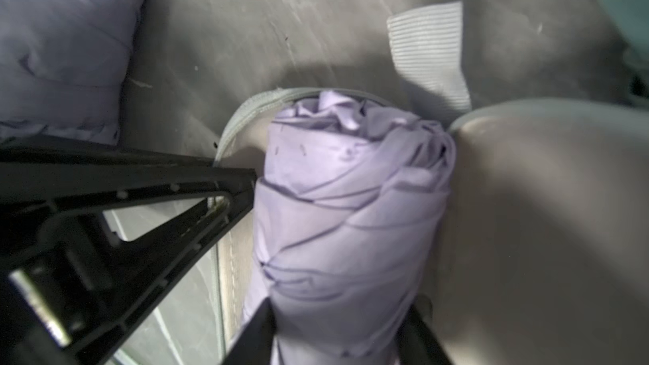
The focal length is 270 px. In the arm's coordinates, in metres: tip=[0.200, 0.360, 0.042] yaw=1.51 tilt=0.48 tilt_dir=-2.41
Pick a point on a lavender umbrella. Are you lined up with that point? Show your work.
Lavender umbrella: at (350, 207)
Going straight down, the gripper lands at: (329, 311)
Error right in the image ~ 0.012 m
Error up in the image ~ 0.041 m
Image right, in the arm's axes = (cos(yaw), sin(yaw)) = (cos(1.51), sin(1.51)) = (0.061, 0.998)
Image up, in the arm's axes = (-sin(yaw), cos(yaw)) = (-0.998, 0.061)
Move = error right * image right + error up * image up = 0.012 * (0.061, 0.998) + 0.041 * (-0.998, 0.061) = (-0.040, 0.014) m
Goal = tip + move = (0.200, 0.360) + (-0.040, 0.014) = (0.160, 0.374) m
Length of the move = sqrt((-0.040)**2 + 0.014**2) = 0.042 m
Lined up (within 0.02 m)? 0.042 >= 0.02, so no
